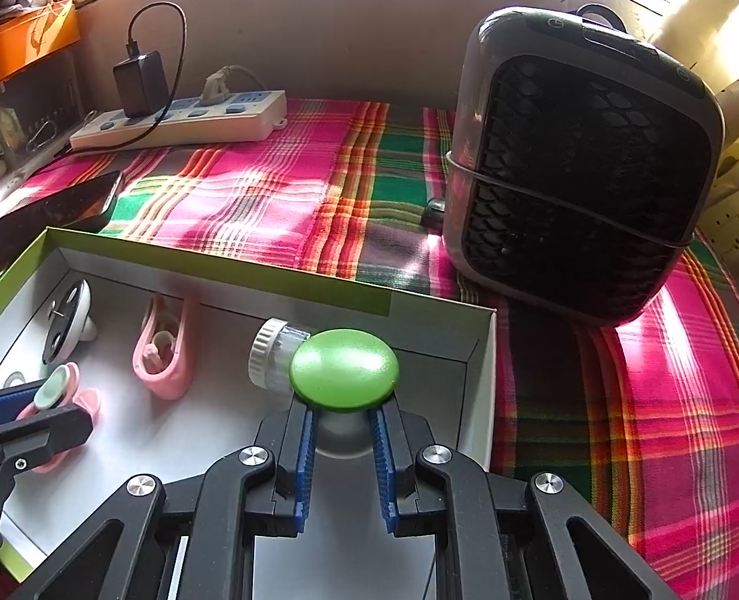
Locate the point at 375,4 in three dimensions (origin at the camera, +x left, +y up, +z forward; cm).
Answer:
(-1.4, 33.0, 31.5)

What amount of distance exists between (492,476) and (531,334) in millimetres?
101

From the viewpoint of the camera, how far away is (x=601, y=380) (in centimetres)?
14.6

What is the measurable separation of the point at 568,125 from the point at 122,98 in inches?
15.46

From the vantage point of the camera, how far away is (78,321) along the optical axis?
12.7 cm

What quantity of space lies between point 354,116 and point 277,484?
0.34 metres

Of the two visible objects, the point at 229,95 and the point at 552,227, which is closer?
the point at 552,227

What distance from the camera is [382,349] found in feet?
0.38

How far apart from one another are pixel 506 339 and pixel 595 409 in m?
0.06

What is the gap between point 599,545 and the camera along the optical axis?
50 millimetres

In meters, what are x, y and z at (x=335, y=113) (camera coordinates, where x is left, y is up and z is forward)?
(0.031, 0.185, 0.331)

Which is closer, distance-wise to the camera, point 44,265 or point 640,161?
point 640,161

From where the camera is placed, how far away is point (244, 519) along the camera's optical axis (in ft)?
0.20

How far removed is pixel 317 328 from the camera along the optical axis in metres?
0.15

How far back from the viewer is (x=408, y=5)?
12.23 inches

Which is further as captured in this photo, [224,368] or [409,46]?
[409,46]

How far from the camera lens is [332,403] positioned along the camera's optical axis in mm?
99

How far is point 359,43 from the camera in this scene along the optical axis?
0.35 m

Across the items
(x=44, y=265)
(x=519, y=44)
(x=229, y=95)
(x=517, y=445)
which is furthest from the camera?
(x=229, y=95)

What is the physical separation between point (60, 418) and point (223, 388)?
0.07m

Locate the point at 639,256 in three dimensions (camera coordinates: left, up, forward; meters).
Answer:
(-0.111, 0.017, 0.120)

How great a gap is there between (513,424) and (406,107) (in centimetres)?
33.5

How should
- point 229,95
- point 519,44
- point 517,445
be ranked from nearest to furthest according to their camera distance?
point 519,44
point 517,445
point 229,95
